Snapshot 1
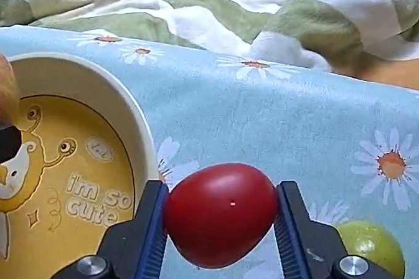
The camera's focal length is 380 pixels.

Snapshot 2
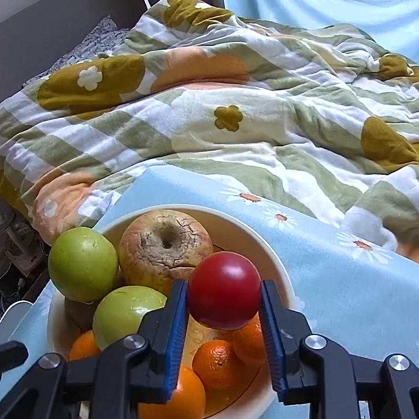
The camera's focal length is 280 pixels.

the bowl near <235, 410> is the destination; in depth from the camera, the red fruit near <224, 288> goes farther
